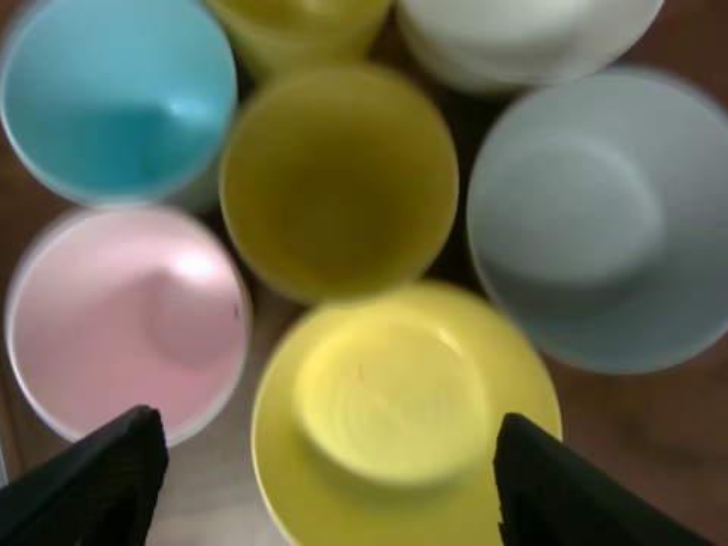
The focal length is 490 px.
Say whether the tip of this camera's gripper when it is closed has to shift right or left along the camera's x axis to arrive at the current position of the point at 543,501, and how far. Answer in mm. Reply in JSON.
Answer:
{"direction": "right", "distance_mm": 35}

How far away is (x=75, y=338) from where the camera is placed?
174 mm

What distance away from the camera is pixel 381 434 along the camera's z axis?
0.760ft

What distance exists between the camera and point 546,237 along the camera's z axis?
24.3cm

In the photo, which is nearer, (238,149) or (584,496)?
(584,496)

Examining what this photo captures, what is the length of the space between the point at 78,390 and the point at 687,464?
0.268m

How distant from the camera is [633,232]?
24.5 centimetres

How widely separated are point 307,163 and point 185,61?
0.064 metres

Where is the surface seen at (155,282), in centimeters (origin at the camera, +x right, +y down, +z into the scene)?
(-9.9, 0.5, 22.6)

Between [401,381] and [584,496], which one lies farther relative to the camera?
[401,381]

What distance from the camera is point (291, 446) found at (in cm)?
21.3

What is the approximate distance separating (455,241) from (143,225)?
14.2 centimetres

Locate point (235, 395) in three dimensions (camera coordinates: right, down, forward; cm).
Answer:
(-6.1, 5.8, 22.8)

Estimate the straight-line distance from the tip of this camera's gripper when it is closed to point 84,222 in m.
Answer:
0.107

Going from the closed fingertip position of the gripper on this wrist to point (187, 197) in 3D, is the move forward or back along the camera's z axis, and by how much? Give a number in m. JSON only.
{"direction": "forward", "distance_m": 0.073}

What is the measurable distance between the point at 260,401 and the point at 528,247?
0.472ft

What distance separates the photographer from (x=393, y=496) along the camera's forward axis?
23.0cm

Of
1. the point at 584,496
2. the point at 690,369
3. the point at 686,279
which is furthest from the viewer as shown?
the point at 690,369

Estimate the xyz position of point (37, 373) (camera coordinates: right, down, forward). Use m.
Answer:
(-0.105, 0.032, 0.149)

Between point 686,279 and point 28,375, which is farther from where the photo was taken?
point 686,279

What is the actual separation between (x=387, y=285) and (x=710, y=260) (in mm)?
150

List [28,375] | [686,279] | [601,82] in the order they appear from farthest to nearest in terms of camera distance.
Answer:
[686,279] → [601,82] → [28,375]

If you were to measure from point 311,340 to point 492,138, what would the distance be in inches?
4.39

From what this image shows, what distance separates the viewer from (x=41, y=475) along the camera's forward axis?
64 mm

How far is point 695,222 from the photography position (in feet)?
0.745

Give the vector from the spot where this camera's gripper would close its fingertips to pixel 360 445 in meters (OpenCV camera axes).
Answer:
(0.006, 0.046, 0.136)

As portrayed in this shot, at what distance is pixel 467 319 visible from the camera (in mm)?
206
